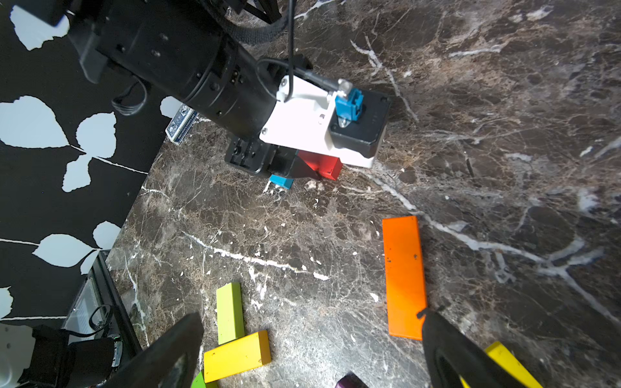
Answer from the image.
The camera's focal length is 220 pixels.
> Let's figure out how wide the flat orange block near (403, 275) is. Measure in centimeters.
2.9 cm
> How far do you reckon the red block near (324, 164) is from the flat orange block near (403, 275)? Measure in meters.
0.133 m
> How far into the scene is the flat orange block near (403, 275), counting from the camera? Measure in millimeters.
179 mm
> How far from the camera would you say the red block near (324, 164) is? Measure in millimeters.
250 mm
